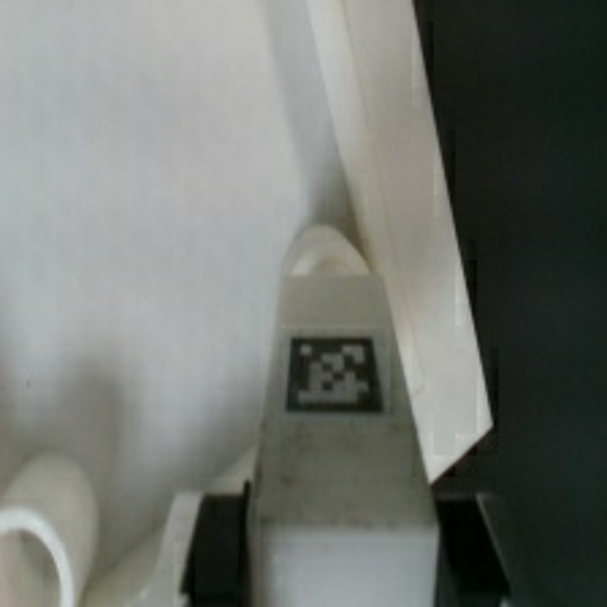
Operator: between the leg at (337, 353) and pixel (101, 196) which is further from camera
Robot: pixel (101, 196)
Operator: If you measured from the camera, would pixel (372, 451) or pixel (288, 174) be closer?
Robot: pixel (372, 451)
Operator: Quick check: how far is pixel (459, 223) from the leg at (337, 353)?
Robot: approx. 0.103 m
Operator: How far away does pixel (115, 218) sit from the point where this was shot?
Robot: approx. 0.157 m
Operator: Need depth of pixel (115, 134) from the camera.
Robot: approx. 0.154 m
Operator: So how far away from us is pixel (459, 223) in this picture?
Robot: approx. 0.176 m
Operator: Does pixel (424, 307) sit beyond the 0.3 m mark from the camera?
Robot: no
